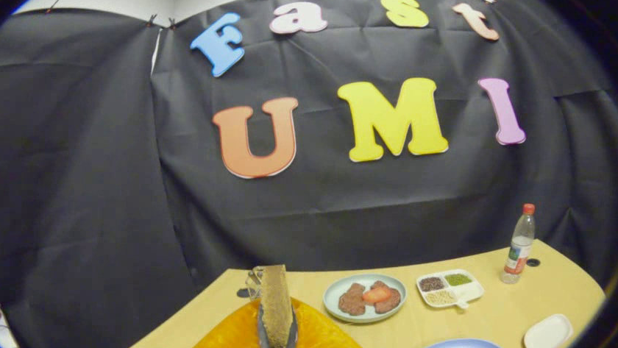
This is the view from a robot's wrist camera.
distance from camera to point (244, 207) (centimeters)	80.3
point (371, 282) distance to camera (centimeters)	54.2
measured depth of point (441, 104) (centimeters)	70.2
more distant: point (457, 136) or point (226, 287)	point (457, 136)
3D dist point (244, 207) to point (477, 111) (centimeters)	94.5
depth reading for point (477, 111) (centimeters)	66.5
d(point (226, 287), point (340, 273)) (centimeters)	34.3
estimated depth of point (340, 273) (centimeters)	65.2
